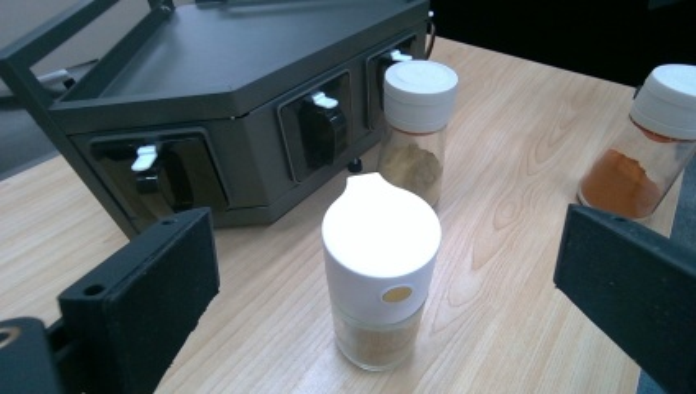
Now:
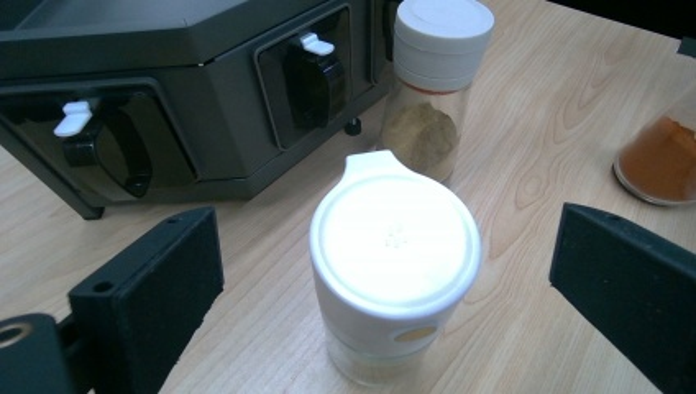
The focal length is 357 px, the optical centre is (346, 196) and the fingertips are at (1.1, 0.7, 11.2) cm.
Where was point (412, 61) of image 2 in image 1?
[398, 111]
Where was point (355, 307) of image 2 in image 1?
[350, 270]
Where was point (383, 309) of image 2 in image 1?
[372, 273]
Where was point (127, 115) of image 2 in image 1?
[177, 156]
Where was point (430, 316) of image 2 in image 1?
[409, 274]
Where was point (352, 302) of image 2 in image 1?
[348, 267]
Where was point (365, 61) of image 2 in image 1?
[363, 112]
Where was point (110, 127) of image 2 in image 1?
[165, 165]
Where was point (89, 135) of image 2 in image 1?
[155, 170]
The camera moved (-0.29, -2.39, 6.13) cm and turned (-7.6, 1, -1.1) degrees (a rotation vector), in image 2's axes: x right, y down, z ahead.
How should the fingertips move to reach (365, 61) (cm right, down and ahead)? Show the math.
In image 1: (363, 112)
Lens distortion: small
With the camera's turn undone = (363, 112) rotated by (7.6, -1, 1.1) degrees = (359, 60)
Shift in x = 359 - 365 = -6 px, too small to triangulate
Estimated depth: about 30.0 cm
Right of the camera = (x - centre x) * depth / focal length = (365 - 346) * 30.0 / 357 = 1.6 cm
Down from the camera = (y - centre y) * depth / focal length = (61 - 196) * 30.0 / 357 = -11.3 cm
Offset = (right, down, depth) - fingertips = (1.6, -11.3, 30.0) - (1.1, 0.7, 11.2) = (0.5, -12.0, 18.8) cm
Between the fingers? no
